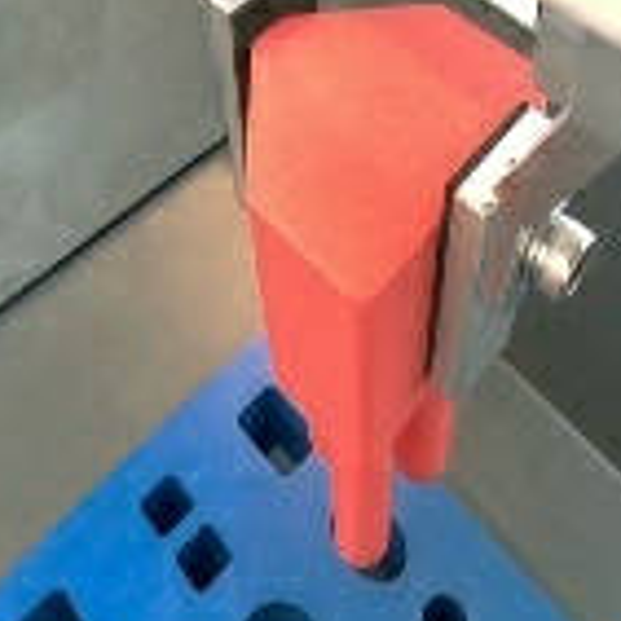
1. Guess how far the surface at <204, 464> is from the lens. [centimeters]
37.4 centimeters
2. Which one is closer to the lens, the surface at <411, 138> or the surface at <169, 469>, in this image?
the surface at <411, 138>
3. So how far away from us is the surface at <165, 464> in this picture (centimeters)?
37.6 centimeters
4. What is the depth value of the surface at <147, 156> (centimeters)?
55.8 centimeters
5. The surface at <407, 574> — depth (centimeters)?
33.6 centimeters
